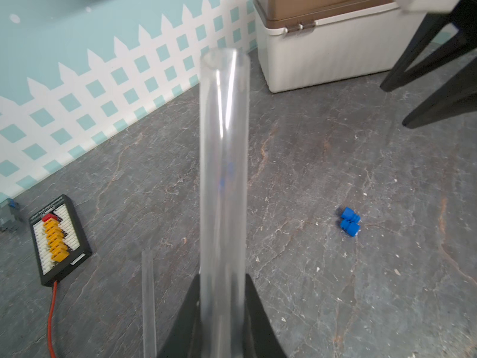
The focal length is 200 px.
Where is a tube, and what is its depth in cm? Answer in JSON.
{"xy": [226, 117], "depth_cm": 6.1}
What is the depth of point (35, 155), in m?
0.449
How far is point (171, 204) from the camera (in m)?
0.348
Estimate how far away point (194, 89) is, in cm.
54.9
